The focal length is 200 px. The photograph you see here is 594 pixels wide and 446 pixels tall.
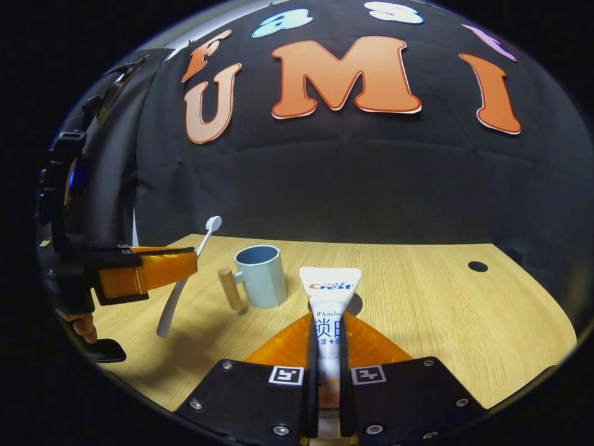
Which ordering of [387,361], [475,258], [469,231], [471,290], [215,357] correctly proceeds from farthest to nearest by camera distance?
1. [469,231]
2. [475,258]
3. [471,290]
4. [215,357]
5. [387,361]

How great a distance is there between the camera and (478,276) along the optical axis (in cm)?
25.5

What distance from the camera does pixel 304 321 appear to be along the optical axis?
12.1 cm

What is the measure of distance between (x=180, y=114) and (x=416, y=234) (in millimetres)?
932

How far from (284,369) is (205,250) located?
537 millimetres

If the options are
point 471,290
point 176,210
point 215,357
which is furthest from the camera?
point 176,210

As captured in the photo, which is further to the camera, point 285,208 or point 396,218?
point 285,208

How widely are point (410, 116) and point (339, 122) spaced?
164 millimetres

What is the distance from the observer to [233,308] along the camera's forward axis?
26.1 centimetres

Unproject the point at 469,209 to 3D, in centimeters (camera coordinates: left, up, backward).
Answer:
(-41.8, 4.2, -34.8)

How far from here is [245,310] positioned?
284mm

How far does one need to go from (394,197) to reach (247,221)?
0.428 m

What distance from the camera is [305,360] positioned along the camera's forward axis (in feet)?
0.244

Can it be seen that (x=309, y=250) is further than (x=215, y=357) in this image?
Yes

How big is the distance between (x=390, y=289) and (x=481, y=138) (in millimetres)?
441

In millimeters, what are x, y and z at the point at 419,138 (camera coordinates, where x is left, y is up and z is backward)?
(-258, 215, -337)

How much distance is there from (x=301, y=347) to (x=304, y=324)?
27 millimetres

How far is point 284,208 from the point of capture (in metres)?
0.537

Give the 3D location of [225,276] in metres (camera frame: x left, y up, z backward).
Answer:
(0.095, -0.077, -0.240)

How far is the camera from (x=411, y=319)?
0.703 feet

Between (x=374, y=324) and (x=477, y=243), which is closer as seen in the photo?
(x=374, y=324)

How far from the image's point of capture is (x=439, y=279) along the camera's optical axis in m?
0.286

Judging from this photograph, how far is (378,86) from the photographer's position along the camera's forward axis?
0.314 metres
